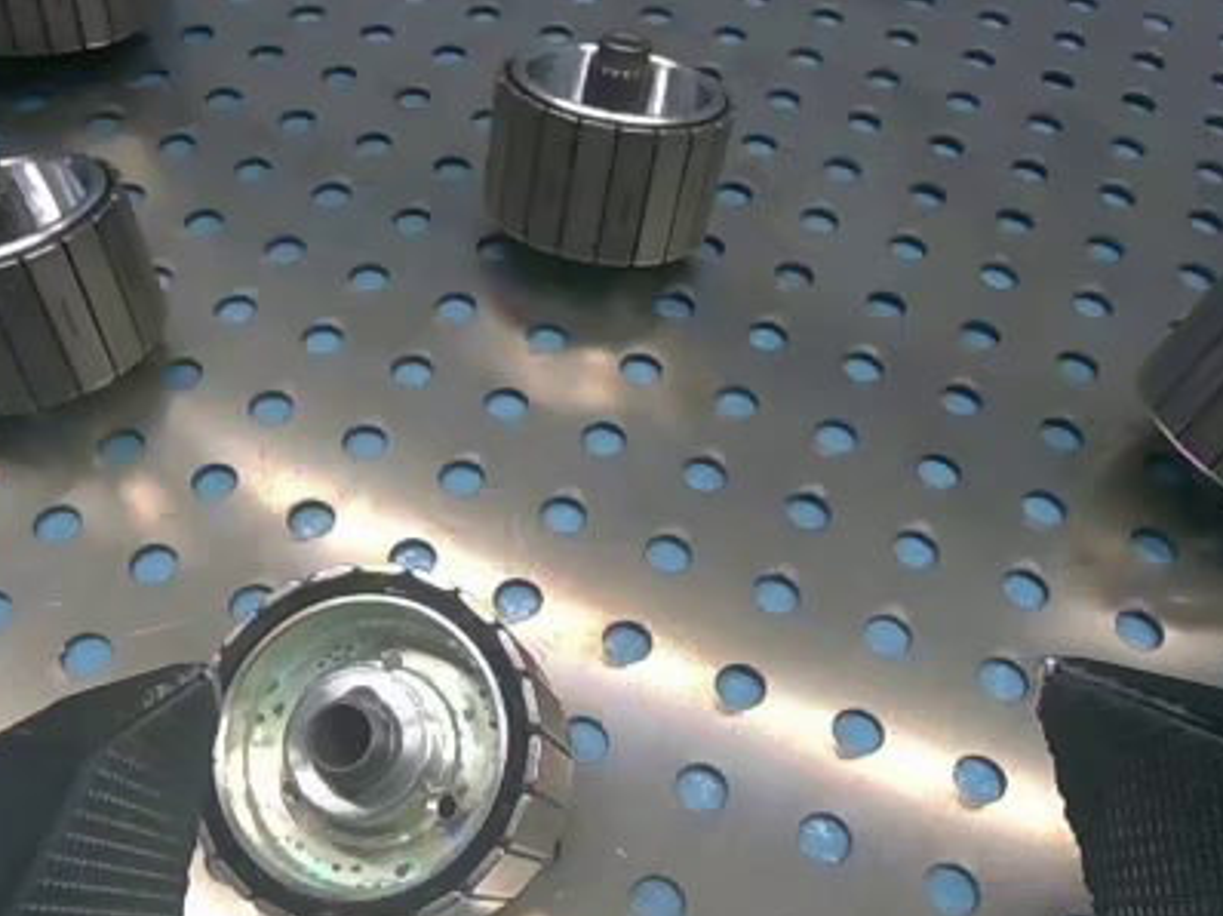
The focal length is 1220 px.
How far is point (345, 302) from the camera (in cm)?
19.9
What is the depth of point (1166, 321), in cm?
20.4
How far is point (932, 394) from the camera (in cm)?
19.3
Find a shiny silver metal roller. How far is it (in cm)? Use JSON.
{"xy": [609, 133], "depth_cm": 18.3}
